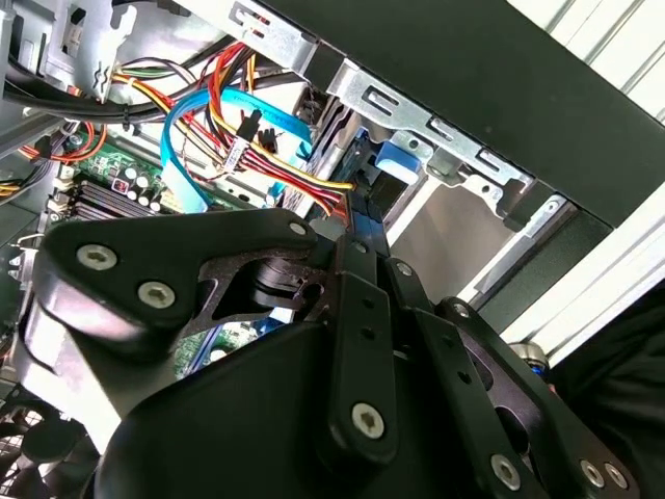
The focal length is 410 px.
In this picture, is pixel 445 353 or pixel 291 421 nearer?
pixel 291 421

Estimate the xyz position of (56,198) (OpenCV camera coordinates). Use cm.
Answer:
(-20.3, -3.7, 30.0)

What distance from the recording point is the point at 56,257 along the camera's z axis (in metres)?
0.07

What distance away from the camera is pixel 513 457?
7.1 centimetres

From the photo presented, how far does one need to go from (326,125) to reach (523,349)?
33.9 cm

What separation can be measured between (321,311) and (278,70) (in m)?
0.17

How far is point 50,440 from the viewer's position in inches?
13.13

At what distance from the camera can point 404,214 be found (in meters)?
0.18

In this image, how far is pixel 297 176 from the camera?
6.30 inches

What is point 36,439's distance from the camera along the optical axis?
330mm

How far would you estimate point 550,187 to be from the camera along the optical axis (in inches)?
5.88

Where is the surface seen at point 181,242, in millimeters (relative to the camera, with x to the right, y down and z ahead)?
(-31, -1, 85)

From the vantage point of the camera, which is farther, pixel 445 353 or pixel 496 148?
pixel 496 148

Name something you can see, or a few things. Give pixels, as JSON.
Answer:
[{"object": "blue flat cable", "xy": [171, 119]}]

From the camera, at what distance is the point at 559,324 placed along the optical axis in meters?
0.42

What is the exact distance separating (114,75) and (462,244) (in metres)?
0.22

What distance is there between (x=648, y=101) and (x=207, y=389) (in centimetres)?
37.7

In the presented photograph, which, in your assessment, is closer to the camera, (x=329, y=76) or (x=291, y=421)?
(x=291, y=421)
